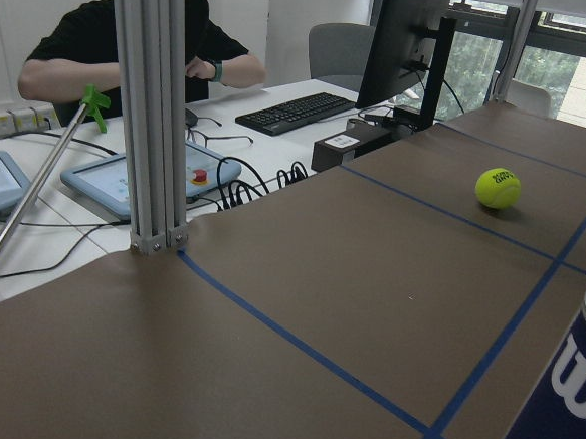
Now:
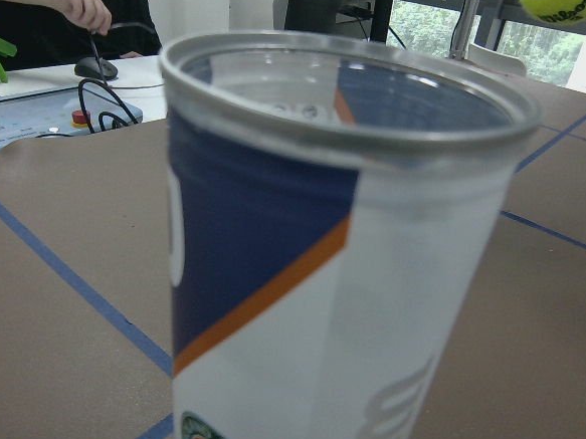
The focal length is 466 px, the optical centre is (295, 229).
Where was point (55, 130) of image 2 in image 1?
hidden
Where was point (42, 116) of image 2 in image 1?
hidden
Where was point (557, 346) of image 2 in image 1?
out of view
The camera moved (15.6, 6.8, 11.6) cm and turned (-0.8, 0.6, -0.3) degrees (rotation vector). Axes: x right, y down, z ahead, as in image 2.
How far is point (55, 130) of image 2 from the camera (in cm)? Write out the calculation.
Same point in image 1: hidden, so can't triangulate
Depth by eye: about 75.3 cm
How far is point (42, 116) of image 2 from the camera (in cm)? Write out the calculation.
Same point in image 1: hidden, so can't triangulate
Depth by eye: about 80.6 cm
